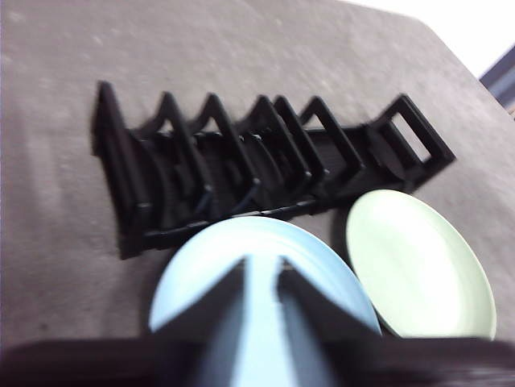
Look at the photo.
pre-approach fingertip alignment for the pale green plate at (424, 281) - Right: 18.6 cm, down: 17.2 cm.
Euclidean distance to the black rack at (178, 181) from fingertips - 22.9 cm.
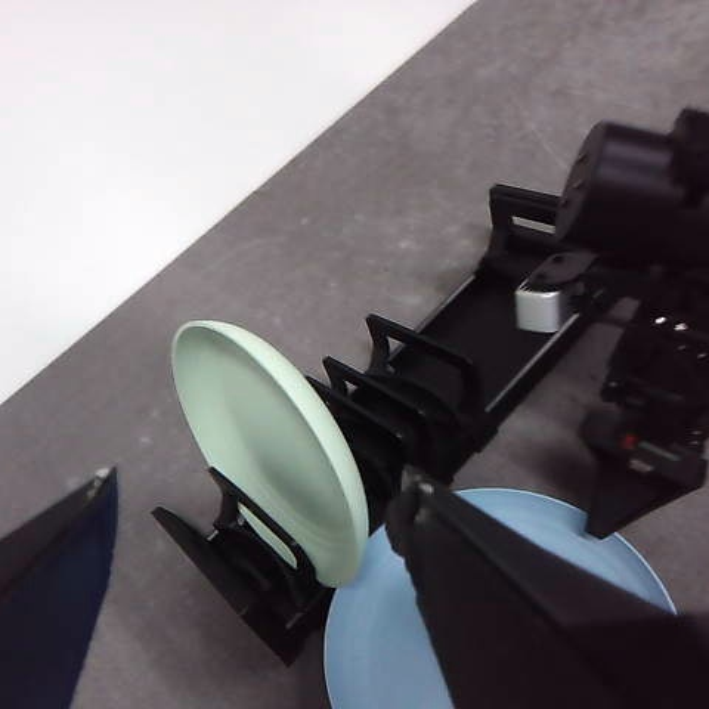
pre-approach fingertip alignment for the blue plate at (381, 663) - Right: 7.9 cm, down: 26.9 cm.
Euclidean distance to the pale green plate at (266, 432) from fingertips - 35.6 cm.
